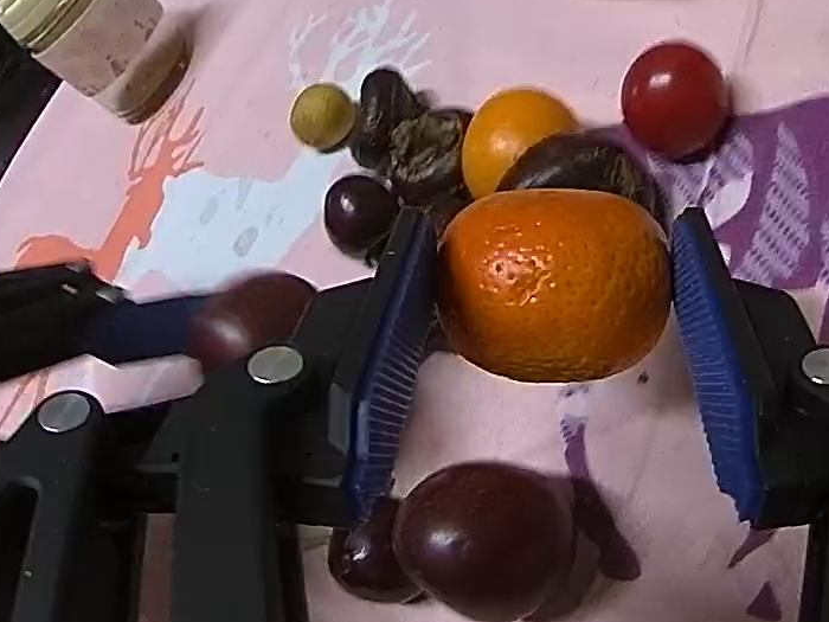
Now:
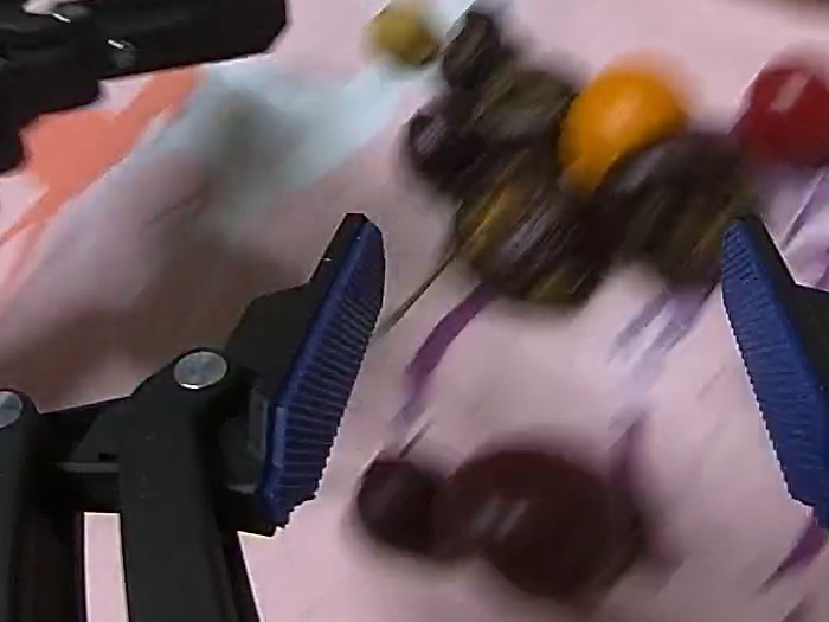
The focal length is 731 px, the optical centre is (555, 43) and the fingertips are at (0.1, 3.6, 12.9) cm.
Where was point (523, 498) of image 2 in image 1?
[474, 521]
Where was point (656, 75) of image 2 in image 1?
[535, 93]
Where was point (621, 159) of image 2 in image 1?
[508, 181]
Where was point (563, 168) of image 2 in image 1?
[471, 202]
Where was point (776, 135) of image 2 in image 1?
[659, 120]
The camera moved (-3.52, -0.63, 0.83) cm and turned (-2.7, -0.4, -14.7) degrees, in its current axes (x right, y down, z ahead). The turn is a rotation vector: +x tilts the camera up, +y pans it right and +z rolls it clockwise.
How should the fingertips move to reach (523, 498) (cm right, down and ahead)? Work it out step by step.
Same point in image 1: (474, 521)
Lens distortion: too large to triangulate
Estimated depth ≈ 12.3 cm
Right of the camera ≈ -0.6 cm
Down from the camera ≈ 8.9 cm
Offset = (right, down, depth) - fingertips = (-0.6, 8.9, 12.3) - (0.1, 3.6, 12.9) = (-0.7, 5.3, -0.6) cm
Is that point where the fingertips would close? no
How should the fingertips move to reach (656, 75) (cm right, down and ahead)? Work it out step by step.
Same point in image 1: (535, 93)
Lens distortion: small
With the camera's turn undone = (535, 93) rotated by (2.7, 0.4, 14.7) degrees = (532, 53)
Disparity in x = 532 - 656 = -124 px
Pixels from centre = 532 - 555 = -23 px
Depth = (focal length · move right - pixels from centre · move ahead) / disparity = (731 · (-3.52) - (-23) · 0.83) / (-124) = (-2573.12 - (-19.09)) / (-124) = -2554.03 / (-124) = 20.6 cm
Right of the camera = (x - centre x) · depth / focal length = (656 - 555) · 20.6 / 731 = 2.8 cm
Down from the camera = (y - centre y) · depth / focal length = (75 - 43) · 20.6 / 731 = 0.9 cm
Offset = (right, down, depth) - fingertips = (2.8, 0.9, 20.6) - (0.1, 3.6, 12.9) = (2.7, -2.7, 7.7) cm
Is that point where the fingertips would close? no
